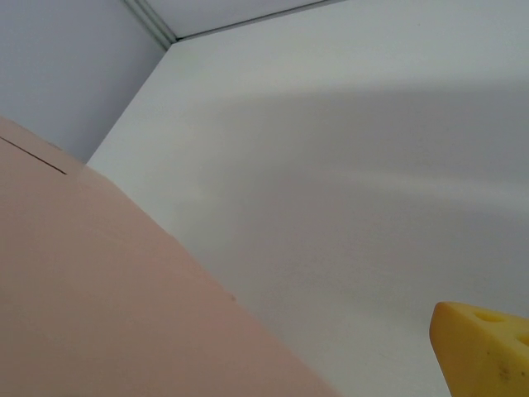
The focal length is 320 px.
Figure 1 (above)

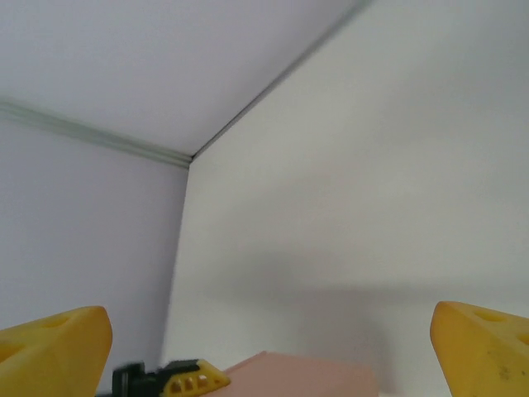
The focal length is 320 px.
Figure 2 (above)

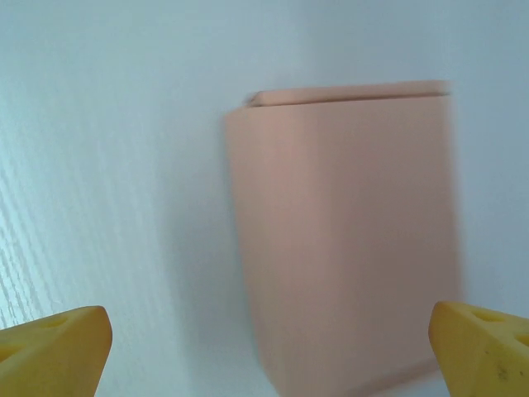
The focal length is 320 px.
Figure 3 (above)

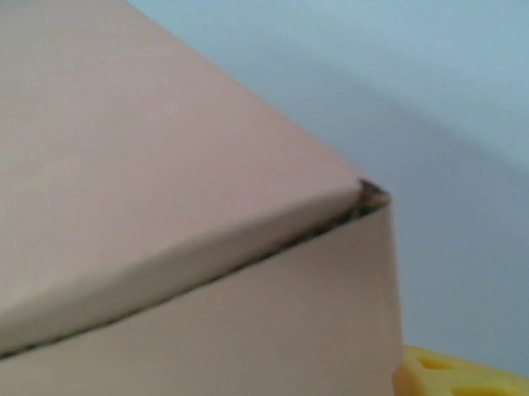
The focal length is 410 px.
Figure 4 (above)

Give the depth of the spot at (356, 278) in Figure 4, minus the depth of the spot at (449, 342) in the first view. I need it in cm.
-3 cm
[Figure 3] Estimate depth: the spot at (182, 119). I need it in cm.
16 cm
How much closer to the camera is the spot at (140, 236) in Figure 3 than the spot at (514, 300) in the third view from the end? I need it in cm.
6 cm
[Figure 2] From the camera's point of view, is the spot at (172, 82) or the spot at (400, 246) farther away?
the spot at (172, 82)
